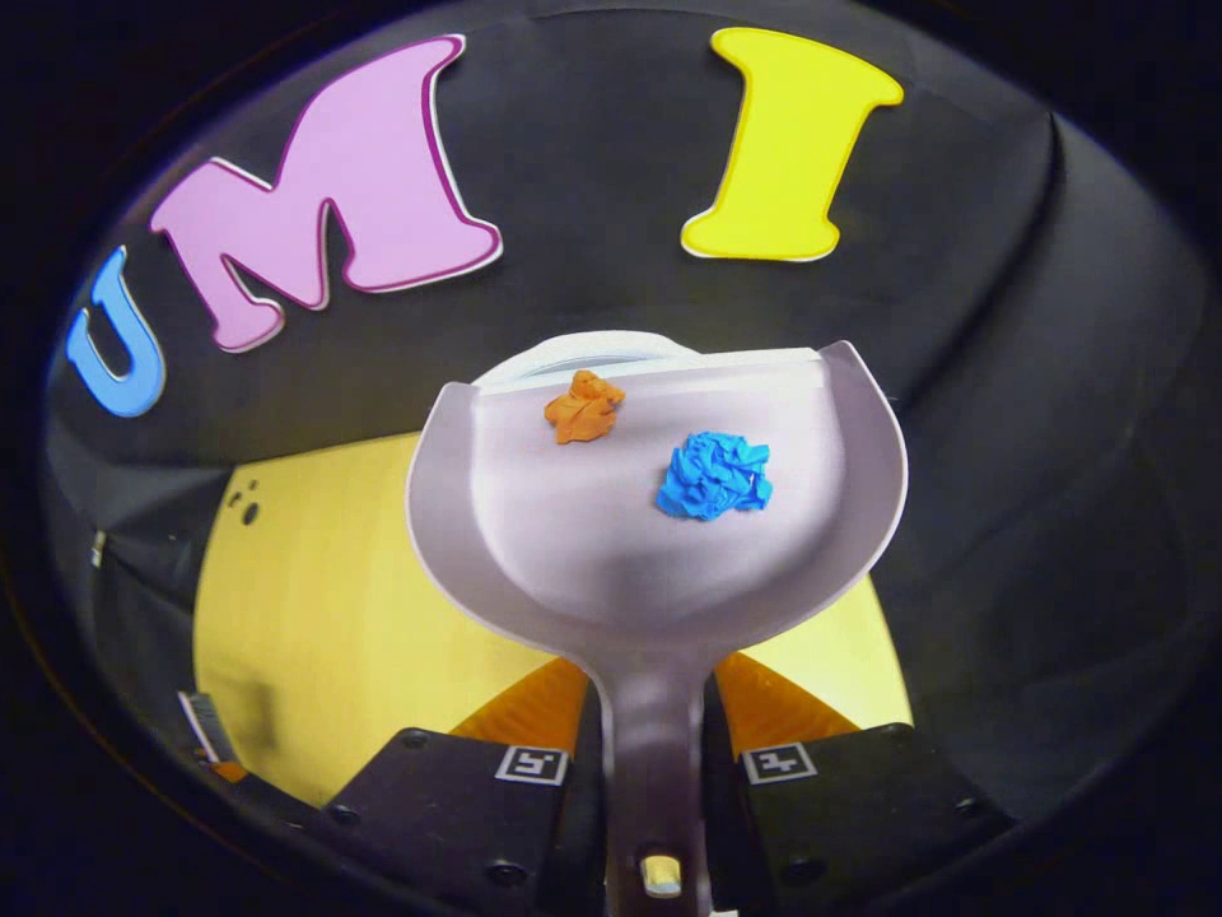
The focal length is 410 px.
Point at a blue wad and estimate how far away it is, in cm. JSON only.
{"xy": [714, 478], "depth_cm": 16.9}
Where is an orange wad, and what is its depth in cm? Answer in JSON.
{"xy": [586, 408], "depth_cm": 19.3}
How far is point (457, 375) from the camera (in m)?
0.398
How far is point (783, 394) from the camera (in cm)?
18.4
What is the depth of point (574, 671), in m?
0.116
